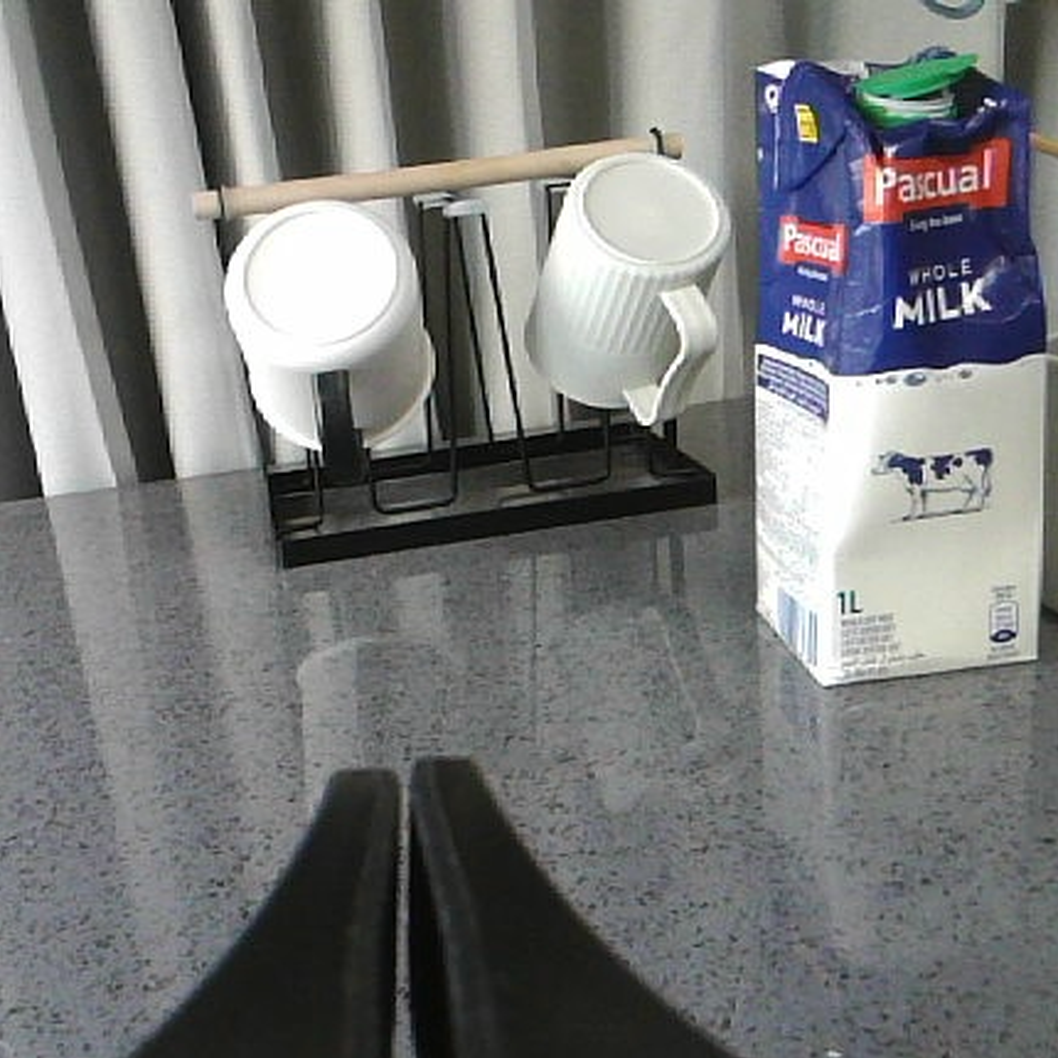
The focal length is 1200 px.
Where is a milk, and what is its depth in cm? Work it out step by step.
Location: (899, 370)
Opposite edges: (756, 371), (1044, 371)
Size in pixels = 1044 − 756 = 288 px
Actual size ≈ 9.4 cm
Depth = focal length × actual size / size in pixels = 1200 × 9.4 / 288 = 39.2 cm
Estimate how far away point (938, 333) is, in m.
0.37
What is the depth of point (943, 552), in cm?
39.8
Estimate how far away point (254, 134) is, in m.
0.69
